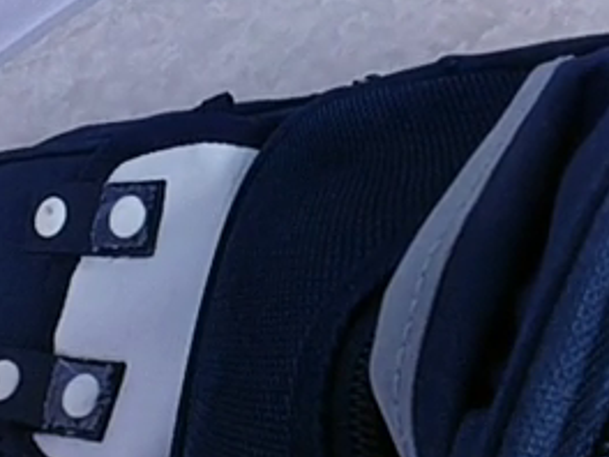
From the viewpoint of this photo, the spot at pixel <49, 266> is 311 mm away.
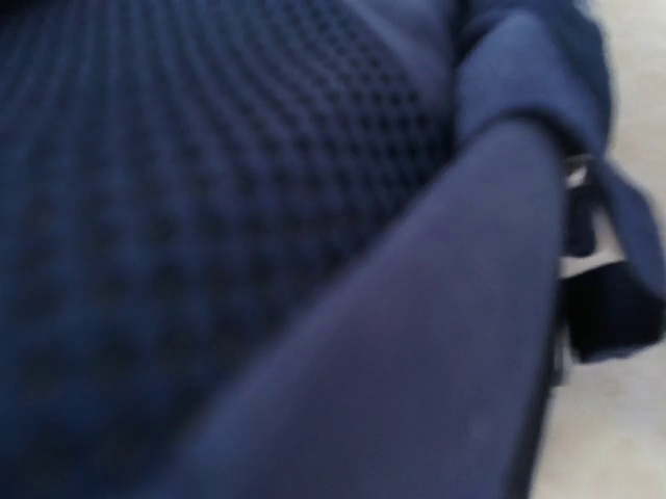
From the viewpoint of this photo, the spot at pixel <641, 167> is 232 mm away.
